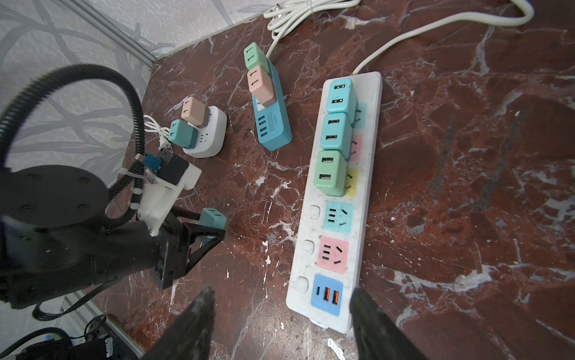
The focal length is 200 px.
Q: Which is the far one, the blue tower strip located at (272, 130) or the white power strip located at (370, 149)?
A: I think the blue tower strip.
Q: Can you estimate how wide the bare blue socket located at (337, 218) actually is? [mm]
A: Best guess: 33 mm.
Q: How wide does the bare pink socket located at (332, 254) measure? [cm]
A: 3.4 cm or so.
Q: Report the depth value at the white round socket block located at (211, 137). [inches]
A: I'd say 16.0 in.
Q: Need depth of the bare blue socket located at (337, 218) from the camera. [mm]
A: Close to 248 mm.
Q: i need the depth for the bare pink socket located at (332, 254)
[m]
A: 0.242 m from the camera.
